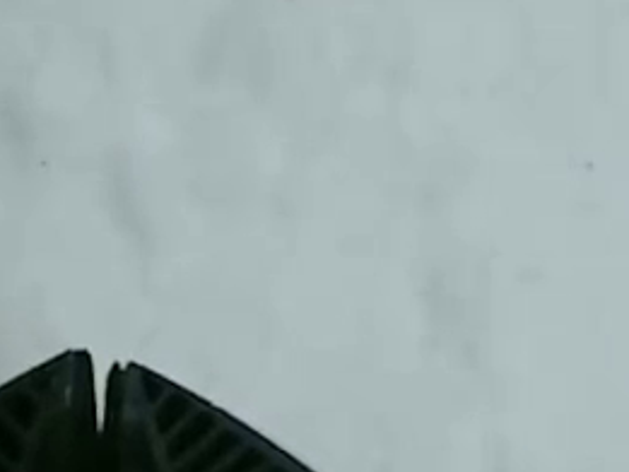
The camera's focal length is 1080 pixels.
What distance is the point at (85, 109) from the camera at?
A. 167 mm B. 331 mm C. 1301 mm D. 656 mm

A.

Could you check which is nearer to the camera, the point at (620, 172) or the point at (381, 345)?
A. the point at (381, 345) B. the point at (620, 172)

A.

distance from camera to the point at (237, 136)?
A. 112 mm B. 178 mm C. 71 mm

B.

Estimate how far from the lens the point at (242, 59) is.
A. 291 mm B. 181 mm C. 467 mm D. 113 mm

B.

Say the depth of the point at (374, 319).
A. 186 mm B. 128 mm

A.

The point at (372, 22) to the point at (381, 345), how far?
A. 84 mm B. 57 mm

B.

